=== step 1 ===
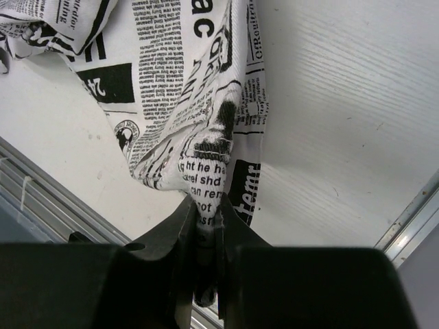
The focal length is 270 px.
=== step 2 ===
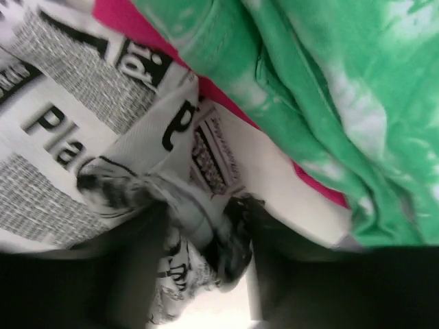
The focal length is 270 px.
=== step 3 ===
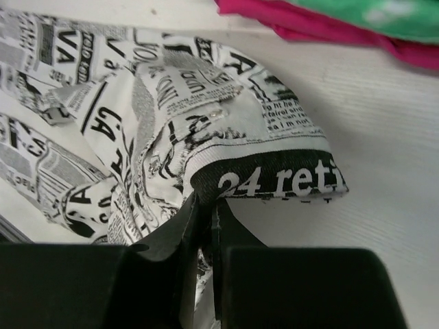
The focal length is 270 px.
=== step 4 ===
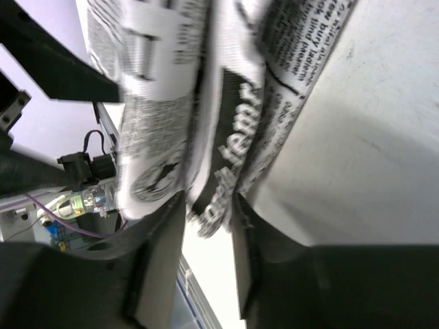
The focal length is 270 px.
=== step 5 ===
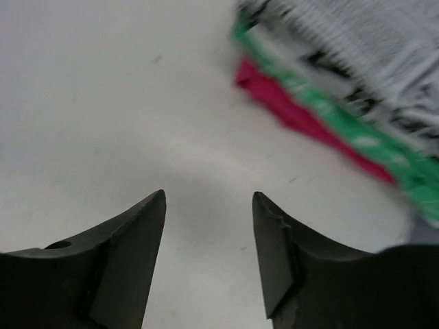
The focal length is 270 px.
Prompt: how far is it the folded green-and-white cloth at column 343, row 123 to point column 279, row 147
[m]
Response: 0.090

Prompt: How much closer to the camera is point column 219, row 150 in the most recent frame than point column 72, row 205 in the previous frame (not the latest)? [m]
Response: 0.737

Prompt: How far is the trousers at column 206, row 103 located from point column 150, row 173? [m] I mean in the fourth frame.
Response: 0.051

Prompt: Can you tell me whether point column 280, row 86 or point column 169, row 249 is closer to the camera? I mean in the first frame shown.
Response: point column 169, row 249

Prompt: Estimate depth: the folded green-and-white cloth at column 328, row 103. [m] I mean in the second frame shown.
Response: 0.123

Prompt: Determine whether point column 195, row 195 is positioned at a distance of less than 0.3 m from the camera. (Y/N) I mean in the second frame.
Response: Y

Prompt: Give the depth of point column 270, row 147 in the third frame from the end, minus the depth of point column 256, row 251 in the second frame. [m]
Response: 0.026

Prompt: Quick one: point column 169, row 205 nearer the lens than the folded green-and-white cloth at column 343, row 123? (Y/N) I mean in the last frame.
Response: N

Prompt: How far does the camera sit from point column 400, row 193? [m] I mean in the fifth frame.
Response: 0.348

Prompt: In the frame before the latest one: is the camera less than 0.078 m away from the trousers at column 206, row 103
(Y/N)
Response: N

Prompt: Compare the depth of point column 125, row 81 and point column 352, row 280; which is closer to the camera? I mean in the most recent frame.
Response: point column 352, row 280

